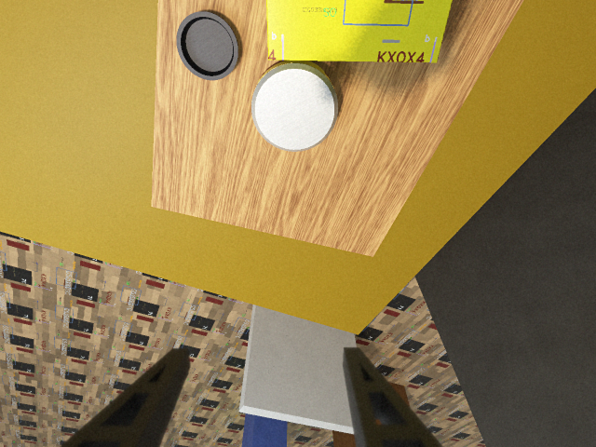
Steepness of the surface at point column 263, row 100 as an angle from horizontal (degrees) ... 0
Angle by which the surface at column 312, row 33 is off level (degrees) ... 0
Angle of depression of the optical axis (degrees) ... 54
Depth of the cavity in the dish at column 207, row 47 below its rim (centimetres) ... 1
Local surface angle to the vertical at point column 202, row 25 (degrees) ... 89
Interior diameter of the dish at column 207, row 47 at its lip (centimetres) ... 5
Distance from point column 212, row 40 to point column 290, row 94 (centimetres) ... 9
